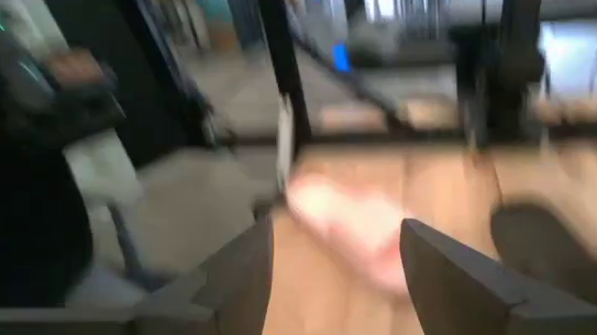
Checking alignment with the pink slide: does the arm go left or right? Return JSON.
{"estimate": "right"}
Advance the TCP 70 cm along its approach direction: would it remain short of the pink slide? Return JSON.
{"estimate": false}
